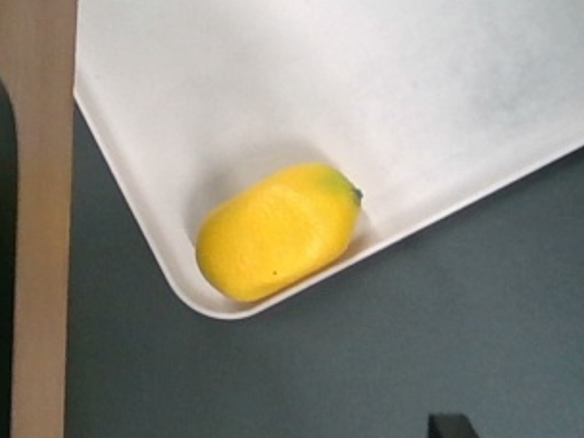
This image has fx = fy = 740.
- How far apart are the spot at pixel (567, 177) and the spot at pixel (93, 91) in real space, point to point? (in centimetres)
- around 24.4 centimetres
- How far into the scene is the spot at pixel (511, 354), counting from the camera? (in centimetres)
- around 36.9 centimetres
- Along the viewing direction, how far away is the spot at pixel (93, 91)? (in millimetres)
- around 390 millimetres
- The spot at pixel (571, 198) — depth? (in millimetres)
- around 357 millimetres
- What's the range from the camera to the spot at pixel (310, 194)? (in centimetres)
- around 33.8 centimetres
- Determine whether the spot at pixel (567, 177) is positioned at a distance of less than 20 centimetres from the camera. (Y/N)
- N
